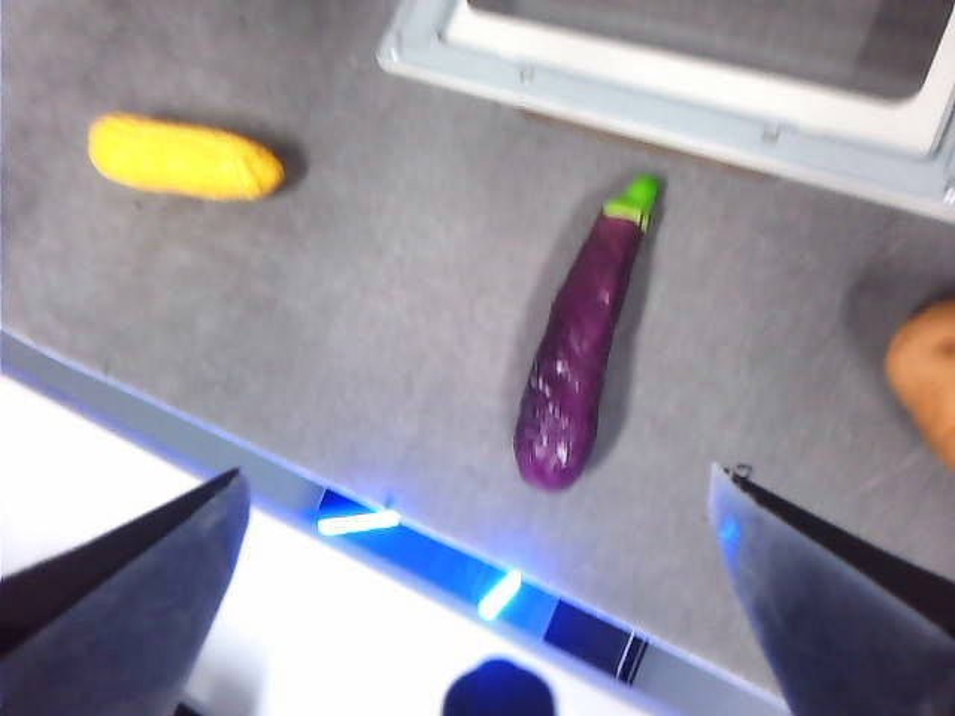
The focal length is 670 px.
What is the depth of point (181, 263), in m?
0.440
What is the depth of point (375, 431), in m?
0.395
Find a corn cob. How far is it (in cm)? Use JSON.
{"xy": [185, 155], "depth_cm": 39.6}
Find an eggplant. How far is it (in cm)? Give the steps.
Pixel: (584, 346)
Opposite edges: (540, 488), (615, 196)
Span in pixels = sqrt((615 - 540)^2 + (488 - 196)^2) = 301 px
Physical span ≈ 15.6 cm
Depth = focal length * physical span / span in pixels = 670 * 15.6 / 301 = 34.7 cm
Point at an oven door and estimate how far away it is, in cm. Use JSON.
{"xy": [702, 93], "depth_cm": 31.5}
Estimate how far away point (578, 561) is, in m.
0.357
